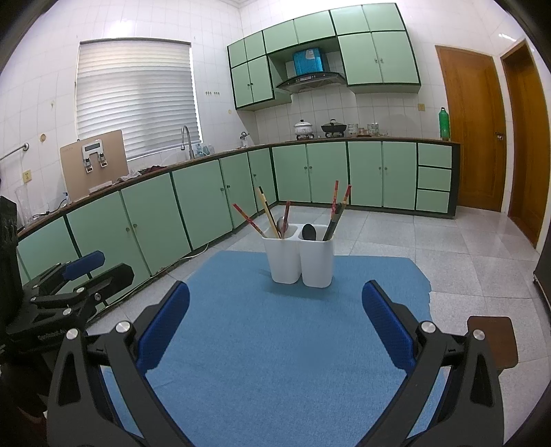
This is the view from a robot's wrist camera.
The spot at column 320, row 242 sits 0.4 m from the camera.
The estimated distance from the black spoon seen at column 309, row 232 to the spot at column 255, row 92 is 2.5 m.
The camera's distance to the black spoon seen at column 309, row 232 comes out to 0.5 m.
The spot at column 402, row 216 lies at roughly 1.9 m from the camera.
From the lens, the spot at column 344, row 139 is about 1.9 m away.
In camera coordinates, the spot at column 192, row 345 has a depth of 0.3 m.
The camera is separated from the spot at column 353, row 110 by 2.2 m.
